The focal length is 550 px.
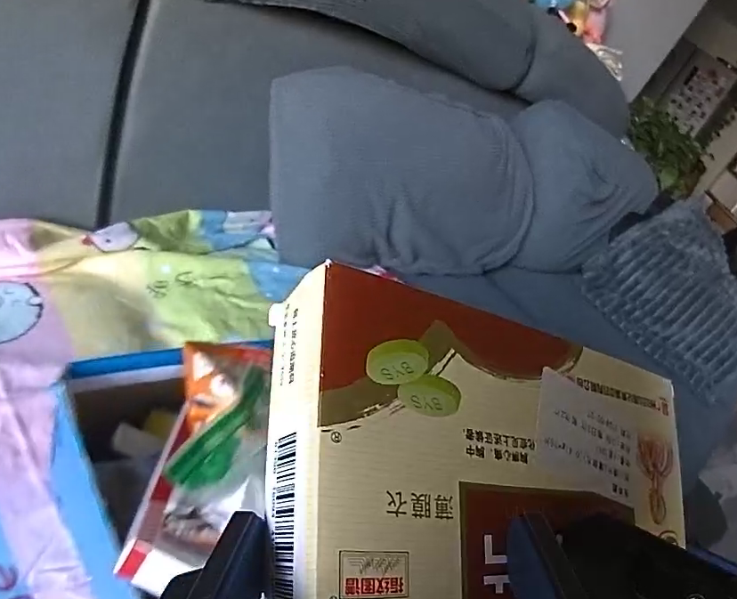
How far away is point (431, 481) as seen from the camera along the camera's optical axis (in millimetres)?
113

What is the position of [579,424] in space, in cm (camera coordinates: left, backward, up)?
(-6.1, -14.8, -3.5)

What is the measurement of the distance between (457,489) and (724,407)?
143.0cm

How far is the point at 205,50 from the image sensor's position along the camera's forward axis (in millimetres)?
613

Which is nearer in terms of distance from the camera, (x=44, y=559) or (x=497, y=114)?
(x=44, y=559)

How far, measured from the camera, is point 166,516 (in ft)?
0.721

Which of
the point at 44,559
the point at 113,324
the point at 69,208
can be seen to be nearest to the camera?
the point at 44,559

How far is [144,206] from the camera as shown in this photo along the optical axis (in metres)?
0.663

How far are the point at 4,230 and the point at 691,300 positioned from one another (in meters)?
1.430

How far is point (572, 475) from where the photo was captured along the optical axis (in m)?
0.139

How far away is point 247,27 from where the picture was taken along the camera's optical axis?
2.081 ft

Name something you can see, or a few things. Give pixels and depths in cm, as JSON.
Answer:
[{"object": "grey cushion", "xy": [425, 175], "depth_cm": 81.7}, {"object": "open blue storage box", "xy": [123, 367], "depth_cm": 32.5}]

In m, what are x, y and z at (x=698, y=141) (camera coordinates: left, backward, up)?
(-2.501, -3.605, 1.321)

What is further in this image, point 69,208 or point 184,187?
point 184,187

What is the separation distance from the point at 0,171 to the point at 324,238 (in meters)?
0.438

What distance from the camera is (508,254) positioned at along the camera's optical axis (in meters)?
1.050

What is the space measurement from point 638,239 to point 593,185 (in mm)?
329

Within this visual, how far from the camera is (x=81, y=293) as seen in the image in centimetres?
53.3
